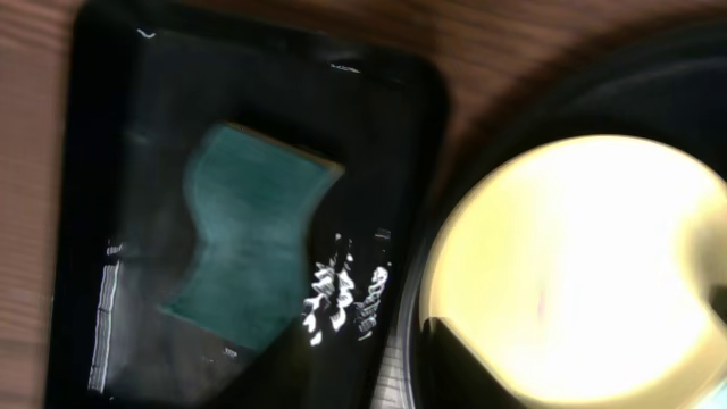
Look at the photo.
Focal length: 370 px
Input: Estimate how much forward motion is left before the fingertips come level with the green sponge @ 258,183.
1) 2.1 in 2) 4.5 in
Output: 2
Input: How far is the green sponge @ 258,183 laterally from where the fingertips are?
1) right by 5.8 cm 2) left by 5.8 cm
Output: 2
